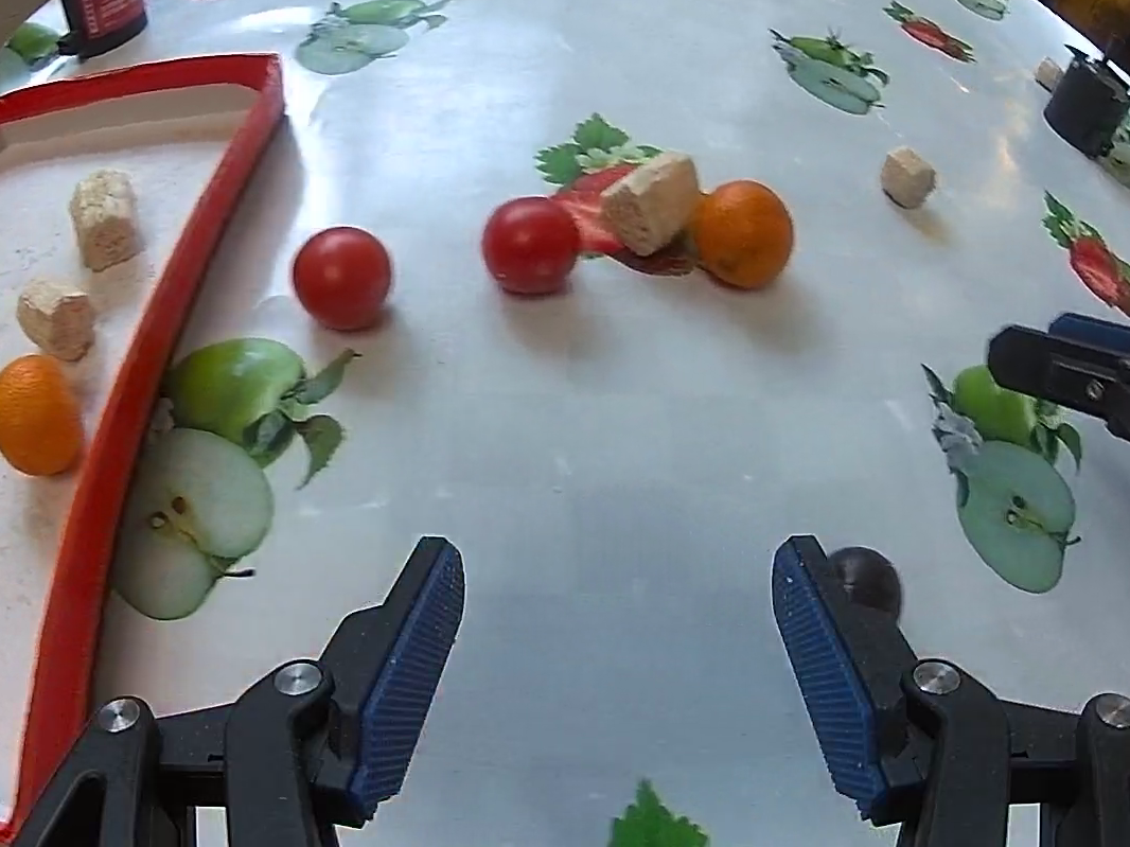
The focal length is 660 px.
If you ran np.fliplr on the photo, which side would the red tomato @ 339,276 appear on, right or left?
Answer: Right.
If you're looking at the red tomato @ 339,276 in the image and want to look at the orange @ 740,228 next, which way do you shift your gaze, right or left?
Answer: Right.
